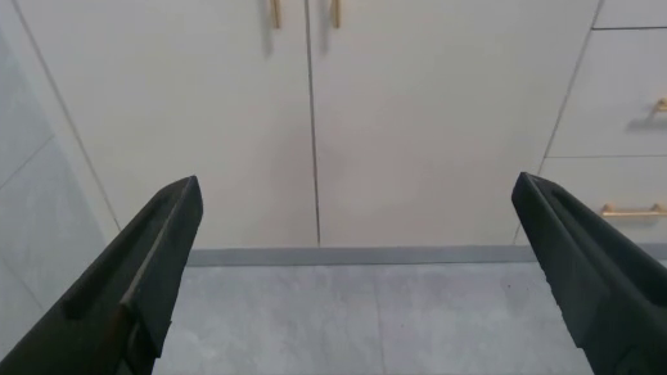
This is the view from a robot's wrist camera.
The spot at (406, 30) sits 61.7 centimeters from the camera.
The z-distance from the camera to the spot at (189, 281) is 102.7 centimeters.
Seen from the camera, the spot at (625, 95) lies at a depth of 68.3 centimeters.
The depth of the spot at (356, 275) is 101.8 centimeters.
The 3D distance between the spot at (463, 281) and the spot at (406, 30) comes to 61.8 centimeters.
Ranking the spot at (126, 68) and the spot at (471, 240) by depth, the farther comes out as the spot at (471, 240).
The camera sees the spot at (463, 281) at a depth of 98.6 centimeters.
